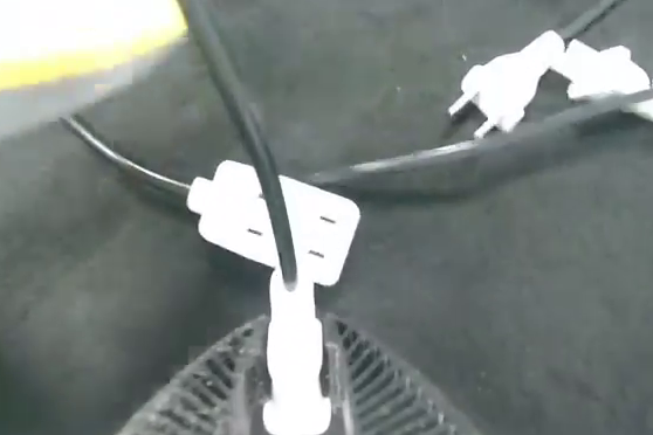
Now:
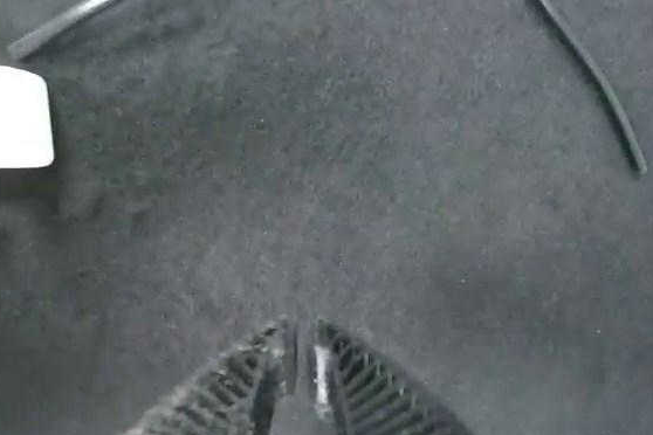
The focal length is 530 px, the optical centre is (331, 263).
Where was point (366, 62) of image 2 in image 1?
[594, 263]
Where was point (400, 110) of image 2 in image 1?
[615, 310]
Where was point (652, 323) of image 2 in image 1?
out of view
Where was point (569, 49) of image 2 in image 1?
out of view
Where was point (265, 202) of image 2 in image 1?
[477, 358]
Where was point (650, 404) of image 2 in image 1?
out of view
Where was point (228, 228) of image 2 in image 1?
[437, 373]
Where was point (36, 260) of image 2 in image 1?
hidden
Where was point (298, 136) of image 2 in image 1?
[522, 308]
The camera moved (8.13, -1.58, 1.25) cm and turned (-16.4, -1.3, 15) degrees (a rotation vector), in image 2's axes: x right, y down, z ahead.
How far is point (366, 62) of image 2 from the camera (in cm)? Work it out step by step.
Same point in image 1: (594, 263)
Lens distortion: small
Corrected for the turn = (594, 263) rotated by (16.4, 1.3, -15) degrees = (596, 31)
Disparity in x = 596 - 366 = 230 px
Pixels from centre = 596 - 331 = 265 px
Depth = (focal length × move right - pixels from centre × move ahead) / disparity = (530 × 8.13 - 265 × 1.25) / 230 = (4308.9 - 331.25) / 230 = 3977.65 / 230 = 17.3 cm
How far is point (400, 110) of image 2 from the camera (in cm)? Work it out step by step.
Same point in image 1: (615, 310)
Lens distortion: small
Corrected for the turn = (615, 310) rotated by (16.4, 1.3, -15) degrees = (624, 77)
Disparity in x = 624 - 400 = 224 px
Pixels from centre = 624 - 331 = 293 px
Depth = (focal length × move right - pixels from centre × move ahead) / disparity = (530 × 8.13 - 293 × 1.25) / 224 = (4308.9 - 366.25) / 224 = 3942.65 / 224 = 17.6 cm
